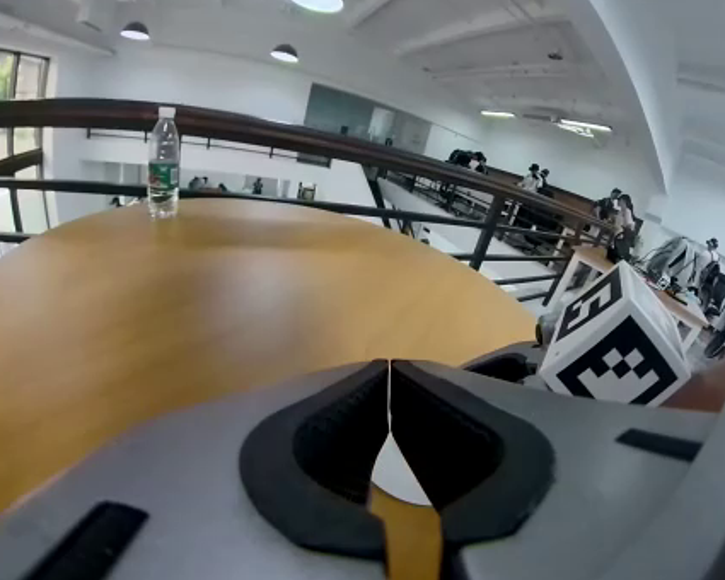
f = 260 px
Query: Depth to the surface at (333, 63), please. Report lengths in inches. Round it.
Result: 174 inches
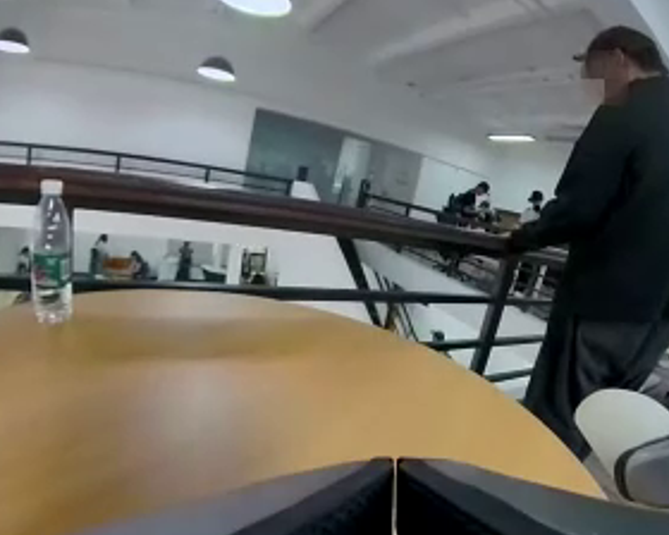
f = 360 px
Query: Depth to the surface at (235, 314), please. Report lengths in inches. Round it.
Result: 29 inches
